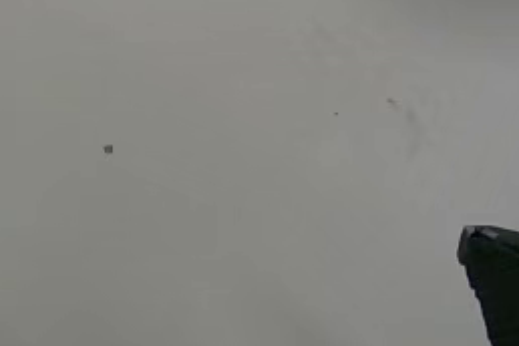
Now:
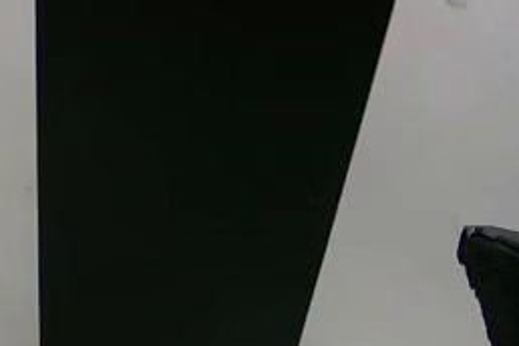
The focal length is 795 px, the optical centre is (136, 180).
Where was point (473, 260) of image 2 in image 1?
on the gripper
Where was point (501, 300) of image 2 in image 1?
on the gripper
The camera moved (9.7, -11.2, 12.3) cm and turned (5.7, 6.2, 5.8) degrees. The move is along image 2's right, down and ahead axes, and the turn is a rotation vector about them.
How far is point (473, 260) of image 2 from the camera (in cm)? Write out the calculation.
Match in image 1: it moves with the camera, so can't triangulate
Depth ≈ 9.9 cm
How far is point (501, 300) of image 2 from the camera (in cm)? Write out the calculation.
Match in image 1: it moves with the camera, so can't triangulate
Depth ≈ 9.3 cm
